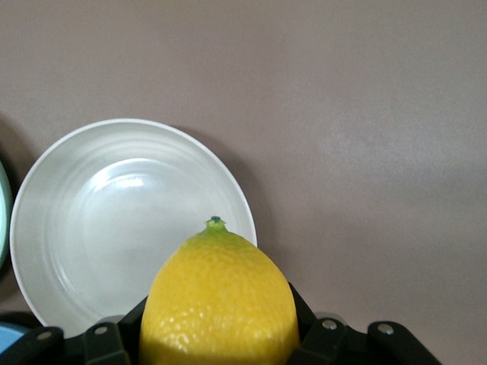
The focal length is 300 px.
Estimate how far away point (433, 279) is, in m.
0.239
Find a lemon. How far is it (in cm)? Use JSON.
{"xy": [221, 307], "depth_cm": 9.7}
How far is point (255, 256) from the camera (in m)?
0.117
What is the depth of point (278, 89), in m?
0.237
